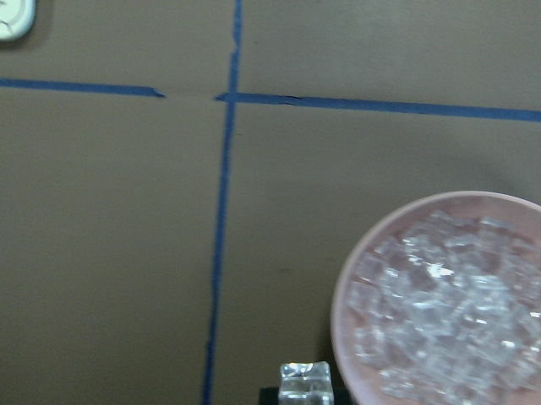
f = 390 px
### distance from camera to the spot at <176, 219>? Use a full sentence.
Judging by eye, the spot at <176, 219> is 412 millimetres from the camera.

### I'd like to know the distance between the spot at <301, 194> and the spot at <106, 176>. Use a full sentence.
Going straight from the spot at <301, 194> to the spot at <106, 176> covers 211 millimetres.

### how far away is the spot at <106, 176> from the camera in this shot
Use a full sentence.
The camera sees the spot at <106, 176> at a depth of 424 millimetres.

